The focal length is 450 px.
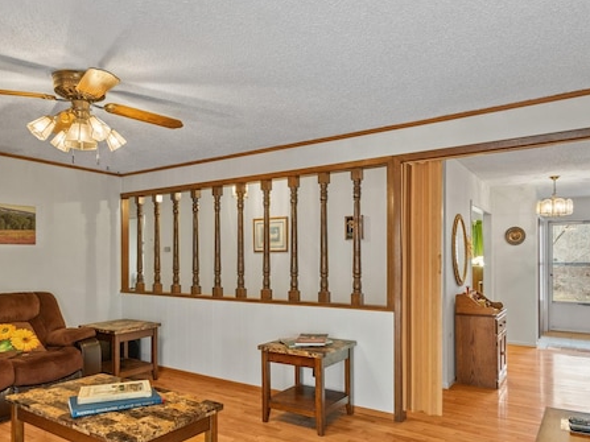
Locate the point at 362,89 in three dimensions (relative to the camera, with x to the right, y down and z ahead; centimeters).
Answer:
(42, -83, 296)

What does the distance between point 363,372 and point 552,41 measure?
2691mm

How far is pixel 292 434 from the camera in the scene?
3.31 meters

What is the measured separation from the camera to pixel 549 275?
845cm

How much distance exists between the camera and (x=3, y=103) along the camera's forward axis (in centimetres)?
317

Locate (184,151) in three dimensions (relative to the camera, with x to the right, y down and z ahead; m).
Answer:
(-1.11, -0.69, 4.61)

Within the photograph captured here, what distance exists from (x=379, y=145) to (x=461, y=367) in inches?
105

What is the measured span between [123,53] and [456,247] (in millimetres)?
3939

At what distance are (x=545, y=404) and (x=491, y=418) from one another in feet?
2.53

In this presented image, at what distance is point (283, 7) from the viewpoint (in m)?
2.01

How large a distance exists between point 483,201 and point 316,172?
11.7 ft

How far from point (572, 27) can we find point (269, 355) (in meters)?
2.83

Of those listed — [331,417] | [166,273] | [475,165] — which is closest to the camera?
[331,417]

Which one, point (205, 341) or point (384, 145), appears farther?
point (205, 341)

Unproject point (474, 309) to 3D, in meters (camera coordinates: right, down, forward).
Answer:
(1.94, 0.96, 4.90)

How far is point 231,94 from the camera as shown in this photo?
3.05 metres

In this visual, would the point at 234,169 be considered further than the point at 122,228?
No

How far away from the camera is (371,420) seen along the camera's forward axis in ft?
11.9

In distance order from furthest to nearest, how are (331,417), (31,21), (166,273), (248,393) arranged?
1. (166,273)
2. (248,393)
3. (331,417)
4. (31,21)

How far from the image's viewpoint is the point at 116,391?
2.51 meters

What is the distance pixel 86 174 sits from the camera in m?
5.43

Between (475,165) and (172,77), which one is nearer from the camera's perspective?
(172,77)

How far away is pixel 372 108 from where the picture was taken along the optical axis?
3346mm
